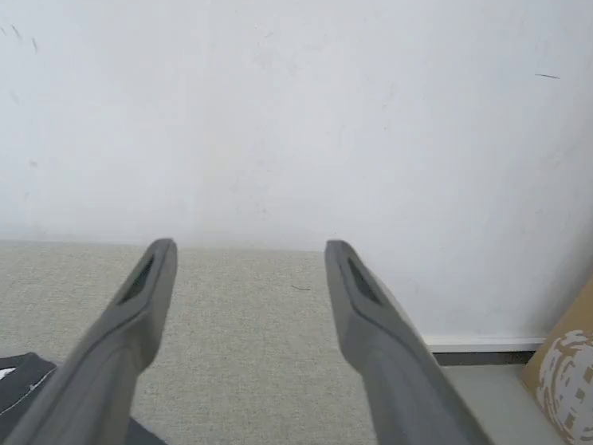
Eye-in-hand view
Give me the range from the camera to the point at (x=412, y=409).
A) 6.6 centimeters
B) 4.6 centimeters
A
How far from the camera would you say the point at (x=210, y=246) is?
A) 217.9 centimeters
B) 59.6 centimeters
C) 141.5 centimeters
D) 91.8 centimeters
B
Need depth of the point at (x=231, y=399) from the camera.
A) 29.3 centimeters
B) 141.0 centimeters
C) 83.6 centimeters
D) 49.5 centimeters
A
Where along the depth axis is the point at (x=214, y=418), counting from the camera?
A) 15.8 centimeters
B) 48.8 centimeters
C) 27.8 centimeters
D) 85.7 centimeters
C
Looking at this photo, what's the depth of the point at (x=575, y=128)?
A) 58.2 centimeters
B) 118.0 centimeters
A
